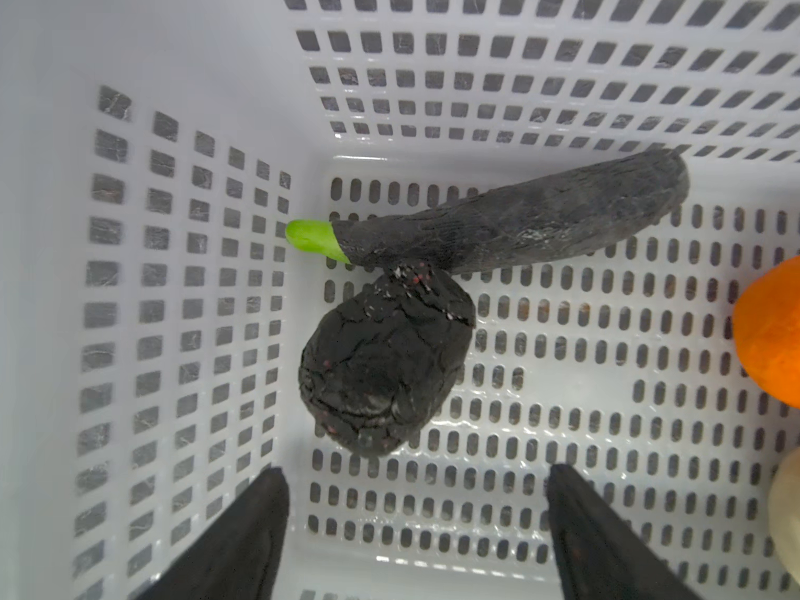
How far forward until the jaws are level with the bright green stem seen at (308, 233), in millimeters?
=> Estimated 86 mm.
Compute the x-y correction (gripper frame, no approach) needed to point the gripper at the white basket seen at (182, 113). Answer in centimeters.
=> Move 7.0 cm left and 8.4 cm up.
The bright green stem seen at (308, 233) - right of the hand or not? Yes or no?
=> no
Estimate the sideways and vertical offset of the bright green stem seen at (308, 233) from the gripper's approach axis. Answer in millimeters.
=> Shift 43 mm left and 39 mm up.
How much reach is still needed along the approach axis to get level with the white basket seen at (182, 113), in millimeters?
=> I'd say 62 mm.
